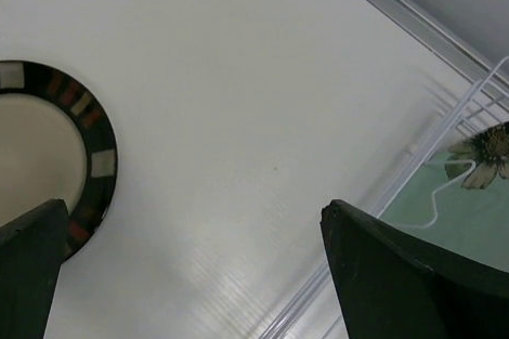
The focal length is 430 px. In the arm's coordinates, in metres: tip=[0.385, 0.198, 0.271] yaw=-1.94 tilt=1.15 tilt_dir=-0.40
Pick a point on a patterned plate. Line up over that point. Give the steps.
Patterned plate: pixel (7, 137)
Where the gripper would land: (181, 252)
Gap right in the image ≈ -0.179 m
Gap up in the image ≈ 0.115 m
Image right, in the arm's axes = (cos(yaw), sin(yaw)) = (cos(-1.94), sin(-1.94)) = (-0.361, -0.933)
Image up, in the arm's axes = (-sin(yaw), cos(yaw)) = (0.933, -0.361)
Move = gap right × image right + gap up × image up = -0.179 × (-0.361, -0.933) + 0.115 × (0.933, -0.361) = (0.172, 0.125) m
Target = tip + move = (0.385, 0.198) + (0.172, 0.125) = (0.557, 0.323) m
Distance to move = √(0.172² + 0.125²) = 0.213 m
Lined up before the move (within 0.02 m)? 0.213 ≥ 0.02, so no
